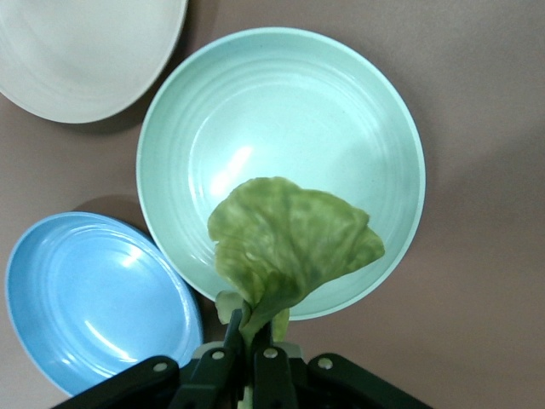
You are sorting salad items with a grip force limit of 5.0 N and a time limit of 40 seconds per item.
Prompt: Checking: how far is the point at (78, 106) from my camera right now, in centimetres?
Response: 25.1

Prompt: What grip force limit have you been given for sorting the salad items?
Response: 5.0 N

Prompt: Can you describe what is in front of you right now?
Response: My black gripper is at the bottom of the view, with a green leafy piece that looks like lettuce between its fingers. Behind it are a pale green dish, a blue dish and a partly visible white dish, all on a plain brownish-grey surface.

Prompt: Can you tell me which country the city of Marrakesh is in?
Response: Marrakesh is in Morocco.

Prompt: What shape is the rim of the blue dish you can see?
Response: The rim of the blue dish is round.

Prompt: Can you see whether the point at (152, 293) or the lettuce seen at (289, 243) is farther from the camera?
Response: point at (152, 293)

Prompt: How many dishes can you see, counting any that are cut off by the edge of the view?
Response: Three dishes

